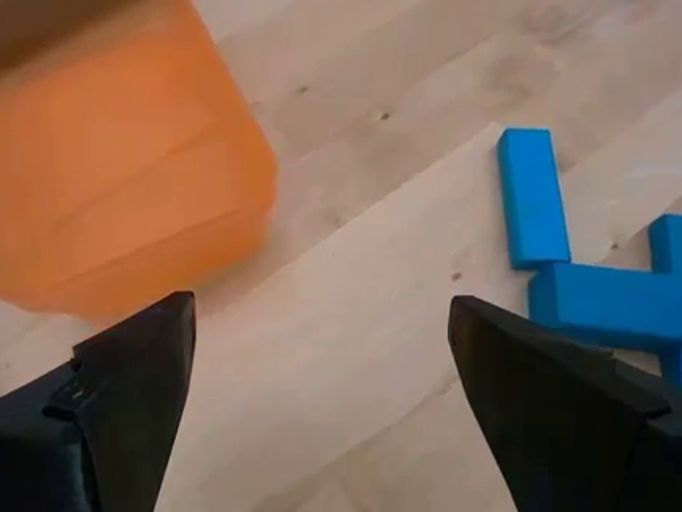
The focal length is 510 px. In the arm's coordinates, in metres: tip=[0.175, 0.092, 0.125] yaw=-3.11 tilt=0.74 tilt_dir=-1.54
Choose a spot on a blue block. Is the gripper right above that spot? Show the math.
Blue block: pixel (528, 171)
Going straight down, the gripper lands at: (298, 390)
Error right in the image ≈ 0.121 m
Error up in the image ≈ 0.108 m
Image right, in the arm's axes = (cos(yaw), sin(yaw)) = (cos(-3.11), sin(-3.11)) = (-1.000, -0.032)
Image up, in the arm's axes = (-sin(yaw), cos(yaw)) = (0.032, -1.000)
Move = error right * image right + error up * image up = 0.121 * (-1.000, -0.032) + 0.108 * (0.032, -1.000) = (-0.118, -0.112) m
New position = tip + move = (0.175, 0.092) + (-0.118, -0.112) = (0.057, -0.020) m
Distance to move = sqrt((-0.118)^2 + (-0.112)^2) = 0.163 m
Lined up (within 0.02 m)? 0.163 >= 0.02, so no
